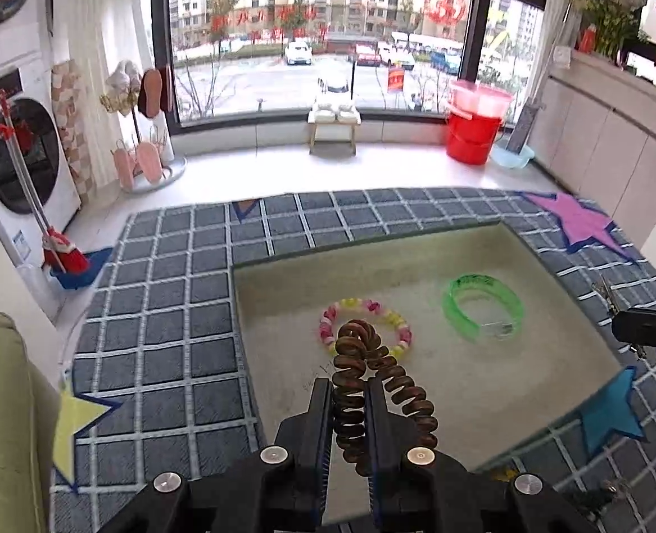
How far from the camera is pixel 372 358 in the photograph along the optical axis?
0.131 meters

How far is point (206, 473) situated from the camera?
18.9 centimetres

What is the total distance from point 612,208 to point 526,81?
1.034 m

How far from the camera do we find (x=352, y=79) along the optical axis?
5.964 ft

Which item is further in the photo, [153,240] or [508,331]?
[153,240]

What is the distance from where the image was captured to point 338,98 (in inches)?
73.64

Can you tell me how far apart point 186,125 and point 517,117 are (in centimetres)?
204.2

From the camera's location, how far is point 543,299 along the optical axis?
0.307 m

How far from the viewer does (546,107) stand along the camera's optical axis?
1707mm

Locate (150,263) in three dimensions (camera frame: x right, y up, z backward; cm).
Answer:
(-19.1, 0.7, -33.9)

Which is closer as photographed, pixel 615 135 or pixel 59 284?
pixel 59 284

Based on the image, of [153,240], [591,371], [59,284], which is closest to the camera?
[591,371]

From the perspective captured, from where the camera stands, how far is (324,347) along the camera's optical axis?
26.4 cm

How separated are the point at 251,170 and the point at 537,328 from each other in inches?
64.50

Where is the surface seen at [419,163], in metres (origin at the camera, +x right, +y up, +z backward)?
(0.493, 0.574, -1.816)

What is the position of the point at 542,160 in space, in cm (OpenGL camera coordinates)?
(135.3, 71.7, -185.2)

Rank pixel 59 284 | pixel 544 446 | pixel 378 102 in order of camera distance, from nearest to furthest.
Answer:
pixel 544 446 < pixel 59 284 < pixel 378 102

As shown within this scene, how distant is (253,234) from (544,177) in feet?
7.096

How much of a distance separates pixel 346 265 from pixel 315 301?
0.044 metres

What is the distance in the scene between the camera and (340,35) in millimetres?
1632

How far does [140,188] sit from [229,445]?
1.687 m

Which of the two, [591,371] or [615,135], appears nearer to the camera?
[591,371]

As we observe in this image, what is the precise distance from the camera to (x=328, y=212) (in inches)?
16.04
